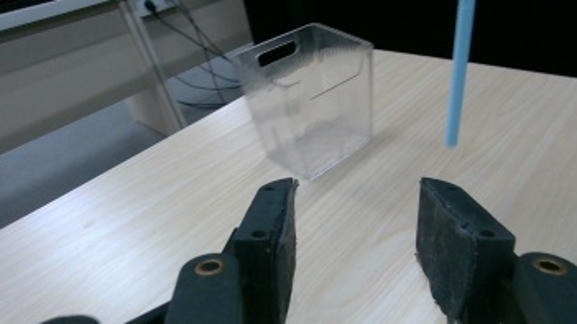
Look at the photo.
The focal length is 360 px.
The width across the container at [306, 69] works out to 12.2 centimetres.
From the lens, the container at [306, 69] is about 39.7 centimetres away.
